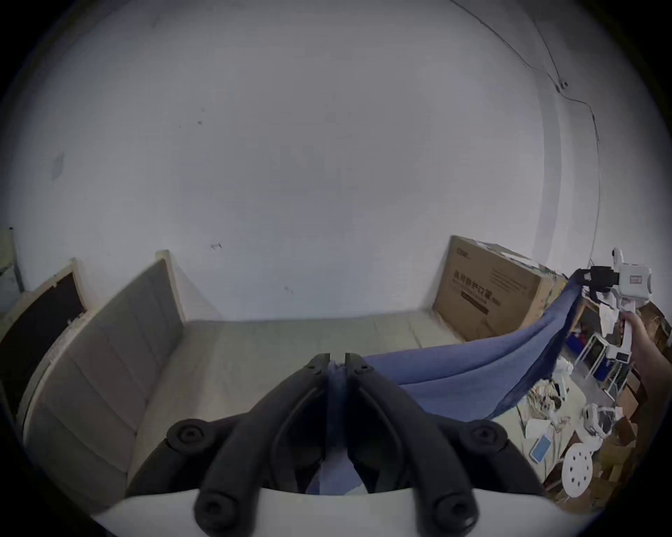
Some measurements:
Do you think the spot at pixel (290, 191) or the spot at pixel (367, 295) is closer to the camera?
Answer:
spot at pixel (290, 191)
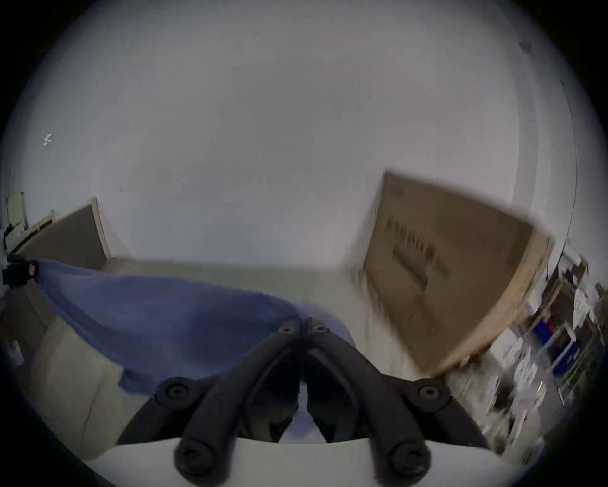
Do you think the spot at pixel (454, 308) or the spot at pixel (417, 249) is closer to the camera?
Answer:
spot at pixel (454, 308)
